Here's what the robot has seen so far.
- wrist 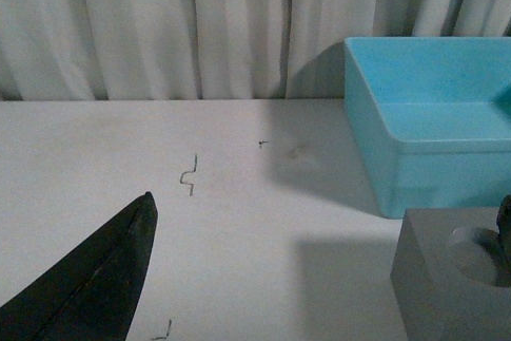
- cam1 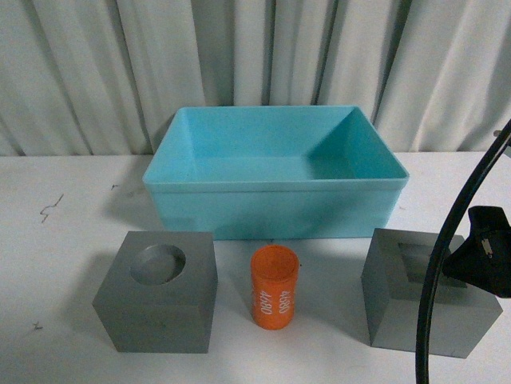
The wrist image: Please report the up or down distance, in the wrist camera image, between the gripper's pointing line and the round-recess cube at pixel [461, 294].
Estimate: 15.4 cm down.
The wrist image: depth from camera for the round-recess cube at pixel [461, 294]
Somewhere near 25.4 cm.
